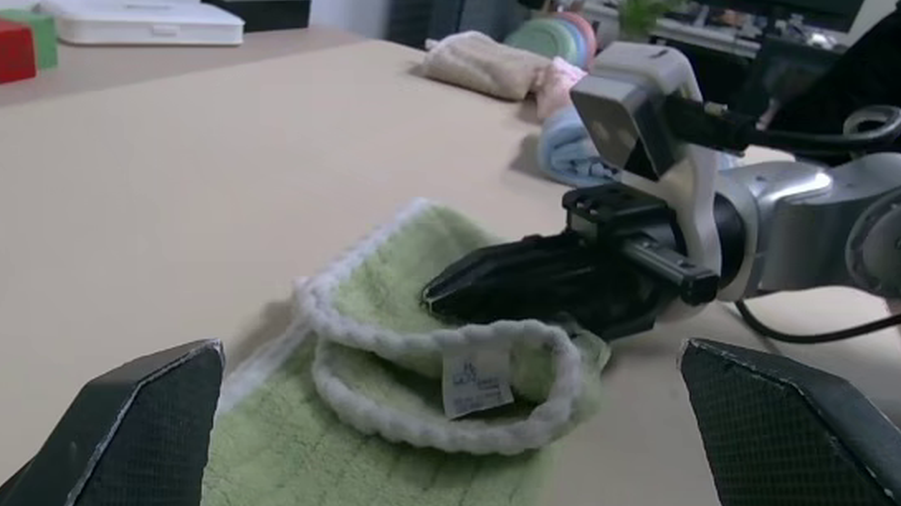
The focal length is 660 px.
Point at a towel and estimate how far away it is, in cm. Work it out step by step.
Position in the image: (470, 62)
Opposite edges: (427, 47), (536, 79)
Size in pixels = √((536 - 427)² + (79 - 47)²) = 114 px
Actual size ≈ 13.1 cm
Depth = focal length × actual size / size in pixels = 660 × 13.1 / 114 = 75.8 cm
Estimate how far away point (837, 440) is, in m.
0.066
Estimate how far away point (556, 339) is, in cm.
20.9
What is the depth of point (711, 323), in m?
0.349
